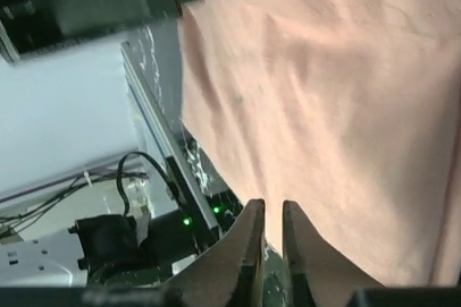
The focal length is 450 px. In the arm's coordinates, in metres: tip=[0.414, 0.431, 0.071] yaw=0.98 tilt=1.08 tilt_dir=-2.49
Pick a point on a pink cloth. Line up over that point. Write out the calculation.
Pink cloth: at (342, 75)
Where the gripper would land: (352, 174)
Offset right in the image ≈ -0.014 m
Offset up in the image ≈ 0.034 m
Image right, in the arm's axes = (cos(yaw), sin(yaw)) = (cos(0.98), sin(0.98)) = (0.557, 0.830)
Image up, in the arm's axes = (-sin(yaw), cos(yaw)) = (-0.830, 0.557)
Move = offset right × image right + offset up × image up = -0.014 × (0.557, 0.830) + 0.034 × (-0.830, 0.557) = (-0.036, 0.007) m
Target = tip + move = (0.414, 0.431) + (-0.036, 0.007) = (0.378, 0.438) m
Distance to move = √((-0.036)² + 0.007²) = 0.037 m
Lined up before moving (within 0.02 m)? 0.037 ≥ 0.02, so no
